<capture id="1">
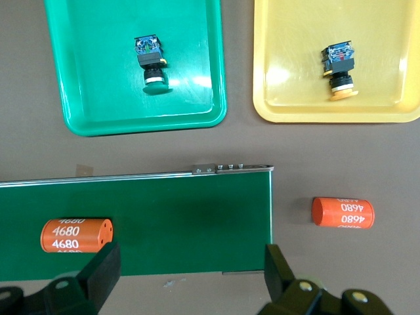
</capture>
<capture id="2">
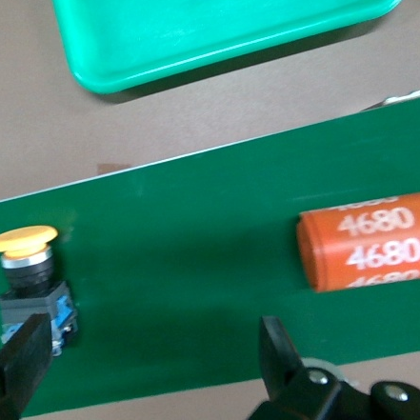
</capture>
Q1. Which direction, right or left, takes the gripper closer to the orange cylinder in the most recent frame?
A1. right

